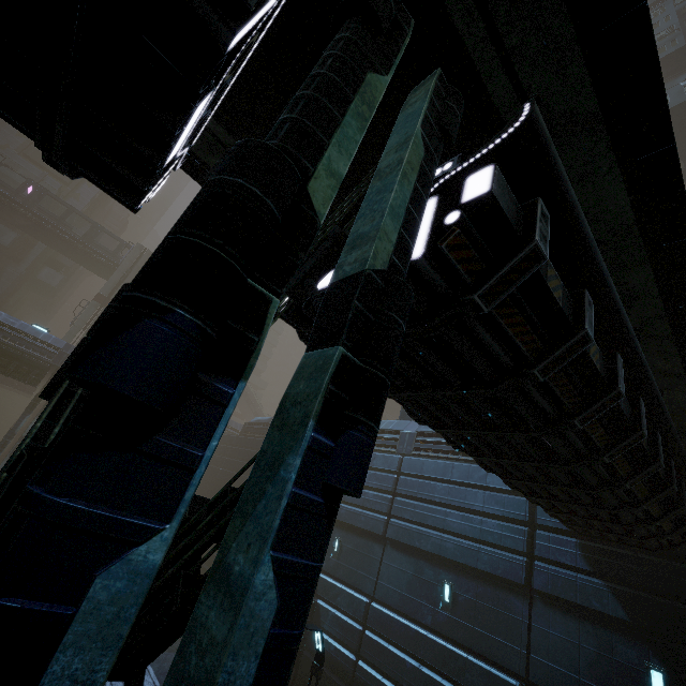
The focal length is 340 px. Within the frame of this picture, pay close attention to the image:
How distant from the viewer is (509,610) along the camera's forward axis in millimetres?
10969

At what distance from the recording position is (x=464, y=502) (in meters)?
13.5

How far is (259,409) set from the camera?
2095 inches

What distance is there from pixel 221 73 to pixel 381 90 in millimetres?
1134

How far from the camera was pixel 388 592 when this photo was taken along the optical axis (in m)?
13.9

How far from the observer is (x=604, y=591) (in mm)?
9602

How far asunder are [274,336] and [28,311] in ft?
153

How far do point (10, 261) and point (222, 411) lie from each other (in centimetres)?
6285

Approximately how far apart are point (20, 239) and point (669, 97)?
74.8 meters

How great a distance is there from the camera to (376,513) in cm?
1606

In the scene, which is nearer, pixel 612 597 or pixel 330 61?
pixel 330 61

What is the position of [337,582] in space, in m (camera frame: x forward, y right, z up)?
(15.59, -0.27, -10.89)

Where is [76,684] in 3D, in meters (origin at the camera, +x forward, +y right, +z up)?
(0.95, -0.73, -0.94)

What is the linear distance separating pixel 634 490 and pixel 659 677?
633 cm

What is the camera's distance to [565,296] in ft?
11.6

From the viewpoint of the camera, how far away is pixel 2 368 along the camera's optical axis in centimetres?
2580

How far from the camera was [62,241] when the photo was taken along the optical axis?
131 ft

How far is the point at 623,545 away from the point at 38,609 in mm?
12769

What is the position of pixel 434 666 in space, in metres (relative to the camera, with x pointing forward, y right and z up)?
(11.38, 3.04, -10.72)

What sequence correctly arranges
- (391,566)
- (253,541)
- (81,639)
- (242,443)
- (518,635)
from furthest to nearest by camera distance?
(242,443)
(391,566)
(518,635)
(253,541)
(81,639)

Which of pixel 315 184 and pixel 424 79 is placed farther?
pixel 424 79

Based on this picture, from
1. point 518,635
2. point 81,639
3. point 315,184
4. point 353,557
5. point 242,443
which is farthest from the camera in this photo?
point 242,443

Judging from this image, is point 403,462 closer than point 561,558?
No
